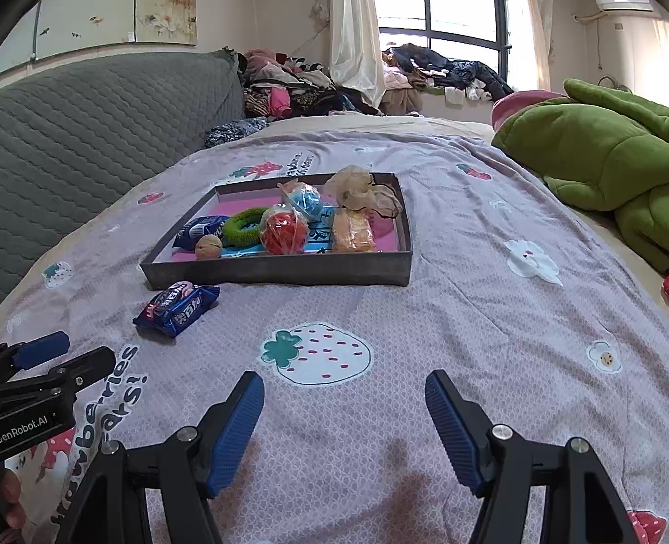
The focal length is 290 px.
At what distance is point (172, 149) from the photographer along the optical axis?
3.211ft

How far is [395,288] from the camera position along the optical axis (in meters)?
0.254

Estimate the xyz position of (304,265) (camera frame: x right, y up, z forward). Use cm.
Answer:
(-2.7, 0.6, 26.1)

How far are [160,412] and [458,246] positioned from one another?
32.6cm

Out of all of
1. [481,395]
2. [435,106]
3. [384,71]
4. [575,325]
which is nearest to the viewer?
[481,395]

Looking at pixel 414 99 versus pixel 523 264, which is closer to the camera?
pixel 523 264

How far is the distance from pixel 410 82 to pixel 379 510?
2.892 m

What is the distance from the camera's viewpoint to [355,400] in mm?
161

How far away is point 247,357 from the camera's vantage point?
19.3 centimetres

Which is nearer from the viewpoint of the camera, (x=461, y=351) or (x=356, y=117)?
(x=461, y=351)

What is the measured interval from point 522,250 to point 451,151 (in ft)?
1.432

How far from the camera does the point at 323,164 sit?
578 millimetres

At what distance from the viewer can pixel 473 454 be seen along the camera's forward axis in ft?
0.199

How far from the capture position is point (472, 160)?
574 millimetres

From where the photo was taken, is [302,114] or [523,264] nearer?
[523,264]

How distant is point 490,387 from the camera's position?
0.514ft

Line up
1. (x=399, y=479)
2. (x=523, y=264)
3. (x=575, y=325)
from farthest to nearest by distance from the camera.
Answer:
(x=523, y=264) > (x=575, y=325) > (x=399, y=479)

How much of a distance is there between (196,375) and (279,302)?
9.6 cm

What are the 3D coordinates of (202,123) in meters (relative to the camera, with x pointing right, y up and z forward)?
(-0.638, 0.728, 1.155)

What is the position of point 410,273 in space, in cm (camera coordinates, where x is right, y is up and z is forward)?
(7.4, -0.1, 27.2)

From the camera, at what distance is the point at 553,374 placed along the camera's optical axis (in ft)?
0.492

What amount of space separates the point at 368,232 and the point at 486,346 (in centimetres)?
15.6

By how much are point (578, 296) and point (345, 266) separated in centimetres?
24.0
